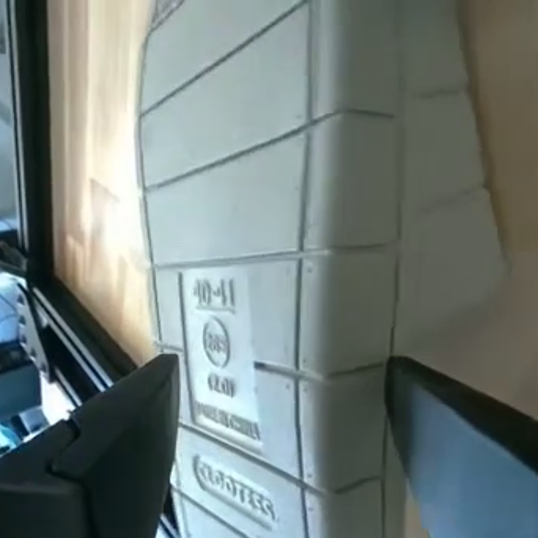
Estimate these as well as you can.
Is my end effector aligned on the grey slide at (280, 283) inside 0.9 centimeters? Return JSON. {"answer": false}
